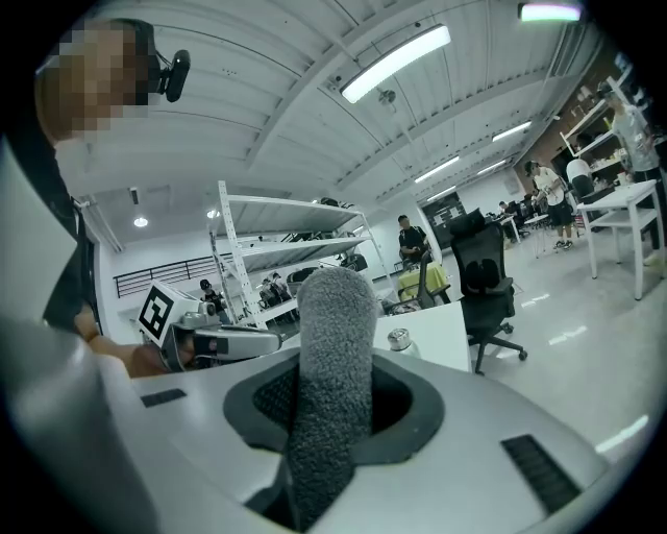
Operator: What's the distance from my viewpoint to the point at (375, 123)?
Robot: 1.84 meters.
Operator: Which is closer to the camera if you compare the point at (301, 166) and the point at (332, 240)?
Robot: The point at (332, 240).
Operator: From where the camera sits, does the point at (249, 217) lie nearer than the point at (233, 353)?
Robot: No.
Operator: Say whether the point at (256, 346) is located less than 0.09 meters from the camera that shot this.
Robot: No.
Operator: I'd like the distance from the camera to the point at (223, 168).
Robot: 1.63 meters.
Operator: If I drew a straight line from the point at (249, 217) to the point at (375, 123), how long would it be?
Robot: 2.27 meters.
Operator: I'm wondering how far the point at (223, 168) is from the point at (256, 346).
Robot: 2.49 meters.
